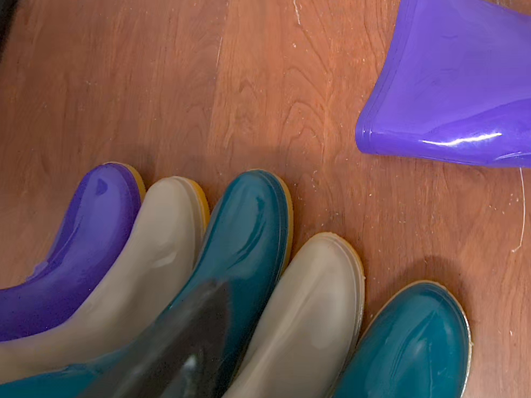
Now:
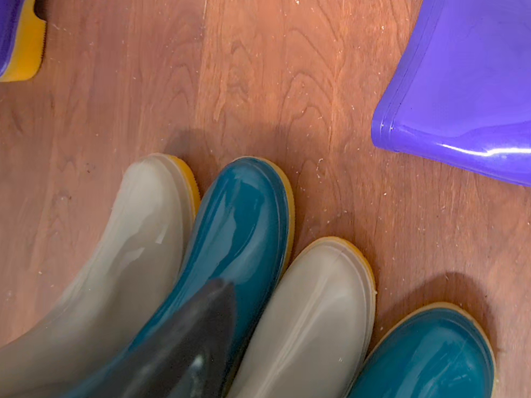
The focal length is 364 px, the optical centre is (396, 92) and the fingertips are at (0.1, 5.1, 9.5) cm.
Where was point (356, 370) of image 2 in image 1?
[349, 351]
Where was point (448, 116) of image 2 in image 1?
[416, 118]
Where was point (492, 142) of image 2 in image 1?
[451, 133]
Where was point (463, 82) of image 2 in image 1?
[426, 91]
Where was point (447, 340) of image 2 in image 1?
[427, 310]
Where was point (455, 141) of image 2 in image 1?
[423, 136]
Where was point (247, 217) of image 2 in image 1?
[251, 221]
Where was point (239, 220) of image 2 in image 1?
[244, 224]
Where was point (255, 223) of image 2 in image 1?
[258, 226]
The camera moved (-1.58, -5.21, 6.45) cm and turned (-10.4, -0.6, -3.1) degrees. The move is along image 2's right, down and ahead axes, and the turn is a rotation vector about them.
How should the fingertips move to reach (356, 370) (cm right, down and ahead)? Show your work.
Match in image 1: (349, 351)
Lens distortion: small
Corrected for the turn = (349, 351) rotated by (10.4, 0.6, 3.1) degrees = (347, 259)
Shift in y = 259 - 370 = -111 px
Pixels from centre = 259 - 92 = 167 px
Depth = (focal length × move down - pixels from centre × move ahead) / shift = (364 × (-5.21) - 167 × 6.45) / (-111) = (-1896.44 - 1077.15) / (-111) = -2973.59 / (-111) = 26.8 cm
Right of the camera ≈ -2.9 cm
Down from the camera ≈ 19.1 cm
Offset = (right, down, depth) - fingertips = (-2.9, 19.1, 26.8) - (0.1, 5.1, 9.5) = (-3.0, 14.0, 17.3) cm
Would closing now pinch that exact spot? no
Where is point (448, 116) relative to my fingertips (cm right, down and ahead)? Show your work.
Match in image 1: (416, 118)
Lens distortion: small
Corrected for the turn = (416, 118) rotated by (10.4, 0.6, 3.1) degrees = (420, 53)
Shift in y = 53 - 116 = -63 px
Pixels from centre = 53 - 92 = -39 px
Depth = (focal length × move down - pixels from centre × move ahead) / shift = (364 × (-5.21) - (-39) × 6.45) / (-63) = (-1896.44 - (-251.55)) / (-63) = -1644.89 / (-63) = 26.1 cm
Right of the camera = (x - centre x) × depth / focal length = (448 - 396) × 26.1 / 364 = 3.7 cm
Down from the camera = (y - centre y) × depth / focal length = (116 - 92) × 26.1 / 364 = 1.7 cm
Offset = (right, down, depth) - fingertips = (3.7, 1.7, 26.1) - (0.1, 5.1, 9.5) = (3.6, -3.4, 16.6) cm
Would closing now pinch that exact spot? no
